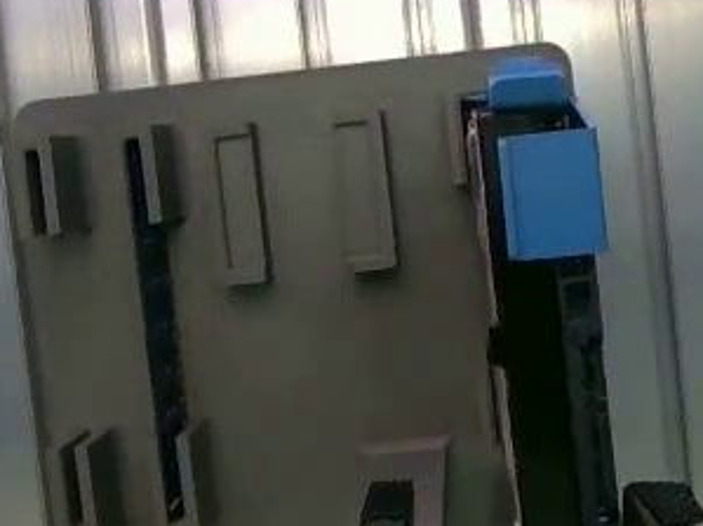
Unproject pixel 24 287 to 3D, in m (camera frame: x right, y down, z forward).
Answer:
(-0.124, 0.008, 0.375)

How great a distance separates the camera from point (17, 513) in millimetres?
387

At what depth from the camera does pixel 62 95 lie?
14.34 inches

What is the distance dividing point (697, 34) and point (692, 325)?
4.35 inches

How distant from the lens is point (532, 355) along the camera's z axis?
0.198 m

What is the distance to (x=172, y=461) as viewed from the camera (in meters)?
0.346

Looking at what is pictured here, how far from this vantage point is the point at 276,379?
0.358 meters

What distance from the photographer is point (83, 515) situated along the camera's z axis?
35.6cm

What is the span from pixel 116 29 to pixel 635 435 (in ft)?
0.822

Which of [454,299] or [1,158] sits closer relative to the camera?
[454,299]

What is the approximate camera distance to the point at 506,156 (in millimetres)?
188

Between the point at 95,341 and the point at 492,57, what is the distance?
182mm

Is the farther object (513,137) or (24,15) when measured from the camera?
(24,15)

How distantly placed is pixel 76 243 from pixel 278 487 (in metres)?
0.118

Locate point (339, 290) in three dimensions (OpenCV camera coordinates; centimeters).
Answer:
(-0.4, 0.9, 35.0)

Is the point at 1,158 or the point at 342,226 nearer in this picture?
the point at 342,226

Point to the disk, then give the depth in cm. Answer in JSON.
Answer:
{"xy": [544, 341], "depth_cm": 19.8}

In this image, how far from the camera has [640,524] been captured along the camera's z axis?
0.144 meters
